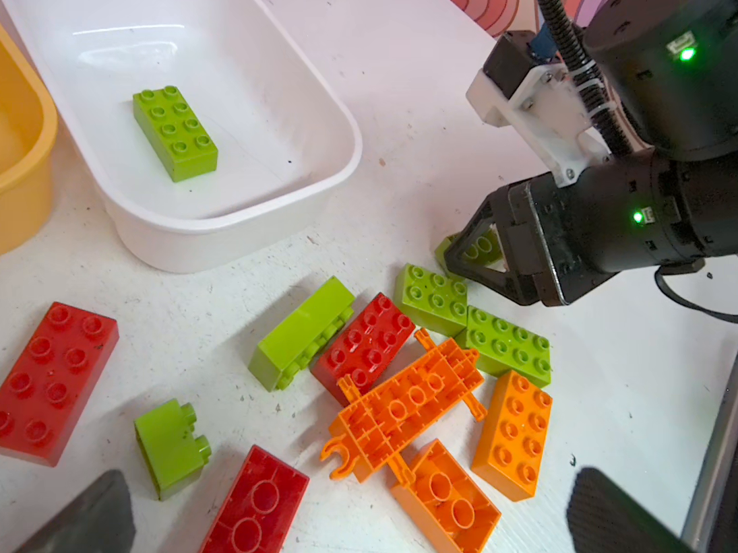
Increasing the gripper's distance from the red brick at pixel column 241, row 543 requires a lateral move to the right.
In image terms, the vertical direction the small green brick at pixel column 170, row 450 must move to reach the red brick at pixel column 241, row 543 is down.
To line up with the gripper, the small green brick at pixel column 170, row 450 should be shifted sideways, as seen in the image, to the right.
